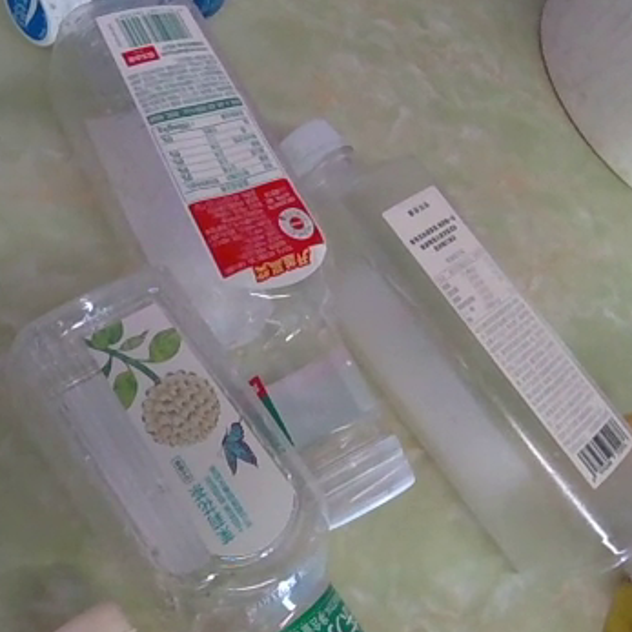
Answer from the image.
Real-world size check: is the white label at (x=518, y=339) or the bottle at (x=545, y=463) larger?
bottle

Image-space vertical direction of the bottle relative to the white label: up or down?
down

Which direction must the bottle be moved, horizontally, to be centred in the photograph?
left

